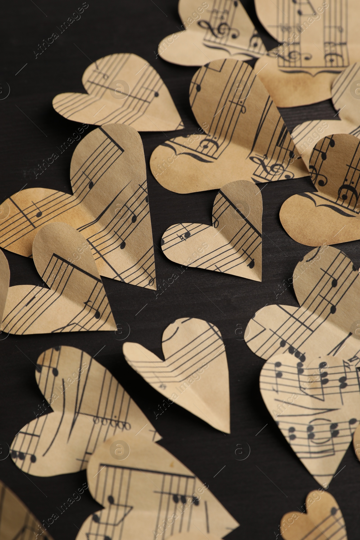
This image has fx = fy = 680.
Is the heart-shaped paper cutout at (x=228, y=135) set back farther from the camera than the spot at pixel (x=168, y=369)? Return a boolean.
True

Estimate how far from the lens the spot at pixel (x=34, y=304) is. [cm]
I'd say 25.1 cm.

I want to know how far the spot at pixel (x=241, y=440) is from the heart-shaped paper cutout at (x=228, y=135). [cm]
That's roughly 12.2 cm.

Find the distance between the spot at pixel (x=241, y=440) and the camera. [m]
Looks like 0.234 m.

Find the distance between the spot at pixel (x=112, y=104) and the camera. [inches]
About 11.1 in.

